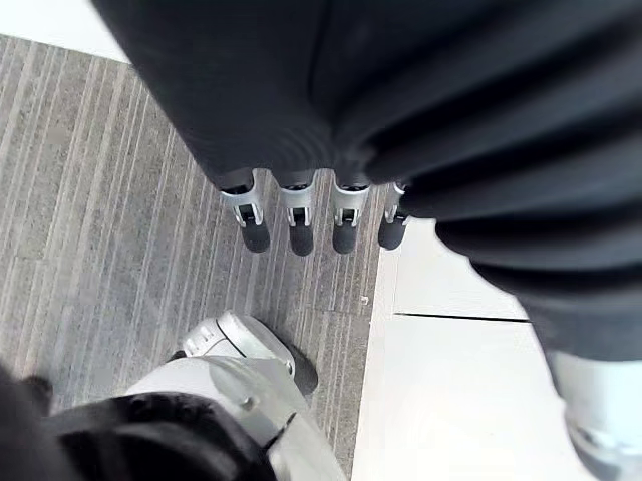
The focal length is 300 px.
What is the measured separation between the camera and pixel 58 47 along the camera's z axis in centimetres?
60.2

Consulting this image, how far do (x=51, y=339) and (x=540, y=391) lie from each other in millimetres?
723

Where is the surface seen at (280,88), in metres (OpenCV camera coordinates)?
(-0.011, -0.035, 0.066)

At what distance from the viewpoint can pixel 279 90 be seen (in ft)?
0.220

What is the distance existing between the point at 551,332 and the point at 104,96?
80.6cm

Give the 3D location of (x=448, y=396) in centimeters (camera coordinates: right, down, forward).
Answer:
(14.8, 18.5, 38.2)

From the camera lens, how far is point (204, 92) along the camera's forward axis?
2.67 inches

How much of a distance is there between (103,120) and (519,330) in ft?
2.558

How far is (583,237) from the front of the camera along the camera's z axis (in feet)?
0.206

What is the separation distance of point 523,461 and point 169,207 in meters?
0.663

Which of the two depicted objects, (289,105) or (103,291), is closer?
(289,105)

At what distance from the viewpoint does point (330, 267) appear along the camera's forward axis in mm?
673

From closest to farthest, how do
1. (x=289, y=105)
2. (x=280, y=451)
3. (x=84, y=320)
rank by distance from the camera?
1. (x=289, y=105)
2. (x=280, y=451)
3. (x=84, y=320)

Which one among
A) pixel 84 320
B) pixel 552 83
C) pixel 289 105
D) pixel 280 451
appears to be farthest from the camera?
pixel 84 320

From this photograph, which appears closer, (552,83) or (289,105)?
(552,83)

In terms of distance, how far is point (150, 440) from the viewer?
124 mm

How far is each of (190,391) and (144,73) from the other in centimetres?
16.5

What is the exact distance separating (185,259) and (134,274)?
3.62 inches

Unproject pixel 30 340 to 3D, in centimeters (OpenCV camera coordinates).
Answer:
(-52.2, 15.9, 52.3)

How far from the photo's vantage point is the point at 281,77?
0.063 m

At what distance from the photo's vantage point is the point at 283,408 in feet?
0.626

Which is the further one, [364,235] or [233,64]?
[364,235]

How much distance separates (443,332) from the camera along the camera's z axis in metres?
0.414
